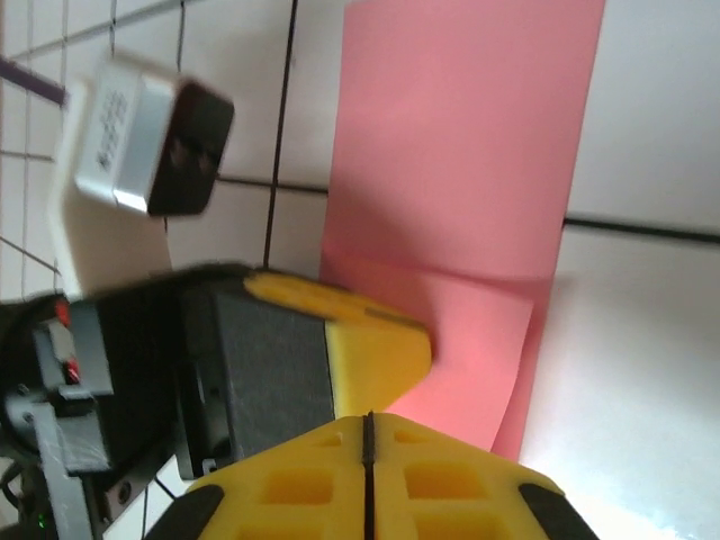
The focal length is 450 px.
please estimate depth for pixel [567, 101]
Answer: 127 mm.
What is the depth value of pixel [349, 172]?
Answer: 179 mm.
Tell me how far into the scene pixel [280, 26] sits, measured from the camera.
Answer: 203 mm.
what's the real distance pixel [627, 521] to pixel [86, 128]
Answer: 184 mm.
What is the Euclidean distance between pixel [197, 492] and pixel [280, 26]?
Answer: 202 mm.
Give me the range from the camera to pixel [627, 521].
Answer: 120 mm.
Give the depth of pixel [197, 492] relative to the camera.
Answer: 63 mm.
